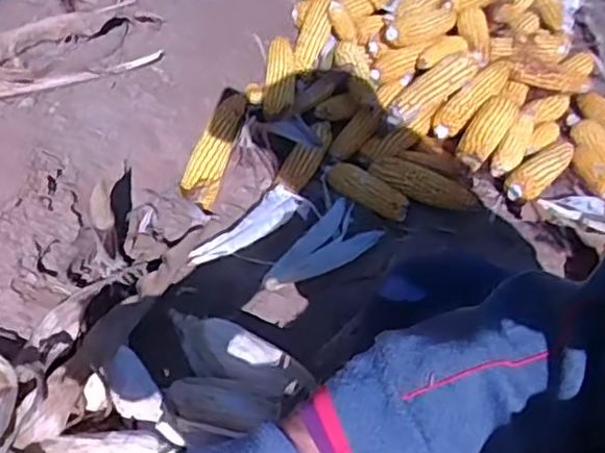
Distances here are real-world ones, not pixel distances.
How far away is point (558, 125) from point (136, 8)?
787 millimetres

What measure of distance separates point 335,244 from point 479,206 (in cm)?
23.7

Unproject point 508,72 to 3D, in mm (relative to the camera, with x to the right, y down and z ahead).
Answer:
(370, -277, 1214)

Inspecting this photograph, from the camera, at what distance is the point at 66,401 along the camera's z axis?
0.705 meters

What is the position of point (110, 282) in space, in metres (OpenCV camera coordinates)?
(-0.252, 0.074, 0.871)

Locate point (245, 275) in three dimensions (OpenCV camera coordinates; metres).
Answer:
(-0.083, 0.072, 0.980)

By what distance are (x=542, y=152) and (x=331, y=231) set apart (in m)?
0.395

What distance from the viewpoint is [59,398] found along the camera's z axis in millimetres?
700

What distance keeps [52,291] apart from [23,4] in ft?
2.188

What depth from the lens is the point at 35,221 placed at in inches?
34.52

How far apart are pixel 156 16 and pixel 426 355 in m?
0.996

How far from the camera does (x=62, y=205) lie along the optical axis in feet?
2.997

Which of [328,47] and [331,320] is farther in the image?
[328,47]

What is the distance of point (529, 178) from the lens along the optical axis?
1.069 metres

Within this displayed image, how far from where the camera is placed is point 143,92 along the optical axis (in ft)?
3.417

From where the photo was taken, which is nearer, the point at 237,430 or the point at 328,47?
the point at 237,430

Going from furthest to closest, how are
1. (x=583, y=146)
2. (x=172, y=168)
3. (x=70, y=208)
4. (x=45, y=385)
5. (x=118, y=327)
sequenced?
(x=583, y=146), (x=172, y=168), (x=70, y=208), (x=118, y=327), (x=45, y=385)

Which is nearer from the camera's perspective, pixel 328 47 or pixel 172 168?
pixel 172 168

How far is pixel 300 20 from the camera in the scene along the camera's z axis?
1273mm

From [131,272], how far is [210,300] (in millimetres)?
117

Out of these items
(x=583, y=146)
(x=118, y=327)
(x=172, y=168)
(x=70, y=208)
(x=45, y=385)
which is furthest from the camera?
(x=583, y=146)

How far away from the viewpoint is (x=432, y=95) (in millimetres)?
1137

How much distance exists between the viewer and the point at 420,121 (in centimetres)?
113.8
